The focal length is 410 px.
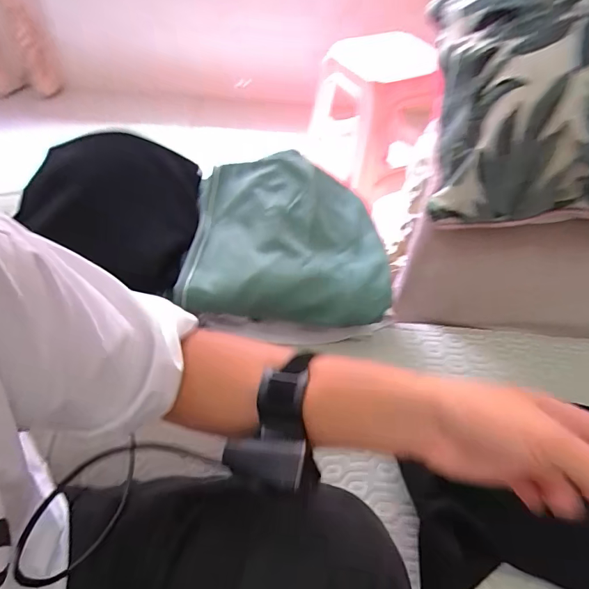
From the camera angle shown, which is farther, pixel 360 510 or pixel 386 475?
pixel 386 475

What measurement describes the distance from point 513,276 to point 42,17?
2.104 meters

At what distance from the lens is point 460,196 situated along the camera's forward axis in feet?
1.806

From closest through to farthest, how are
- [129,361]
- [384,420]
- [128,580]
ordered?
1. [384,420]
2. [129,361]
3. [128,580]

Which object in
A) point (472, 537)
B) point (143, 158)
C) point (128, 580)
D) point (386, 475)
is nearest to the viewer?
point (128, 580)

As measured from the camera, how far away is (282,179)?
2.063ft

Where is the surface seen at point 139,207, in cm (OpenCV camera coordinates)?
(-22.8, -12.8, 60.2)

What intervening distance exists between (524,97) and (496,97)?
0.111ft

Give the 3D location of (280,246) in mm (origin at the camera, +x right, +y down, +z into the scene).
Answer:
(-20, -69, 585)

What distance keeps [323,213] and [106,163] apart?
33.5cm

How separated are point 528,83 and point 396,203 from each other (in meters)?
0.867

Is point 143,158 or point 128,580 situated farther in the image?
point 143,158

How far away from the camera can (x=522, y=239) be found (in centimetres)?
58.7

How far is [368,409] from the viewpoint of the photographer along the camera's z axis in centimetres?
27.0

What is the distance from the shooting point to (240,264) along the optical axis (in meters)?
0.566

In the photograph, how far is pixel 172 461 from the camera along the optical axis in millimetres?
512

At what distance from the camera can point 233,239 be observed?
0.606 metres

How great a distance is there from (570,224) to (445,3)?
39.3 centimetres

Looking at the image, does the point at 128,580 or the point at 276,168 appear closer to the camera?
the point at 128,580

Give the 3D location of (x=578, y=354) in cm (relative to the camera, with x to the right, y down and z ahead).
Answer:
(44.2, 9.4, 63.8)

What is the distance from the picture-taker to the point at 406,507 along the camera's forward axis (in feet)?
1.585

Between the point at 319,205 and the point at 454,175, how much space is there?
0.193 m

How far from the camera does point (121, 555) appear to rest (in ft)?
1.182
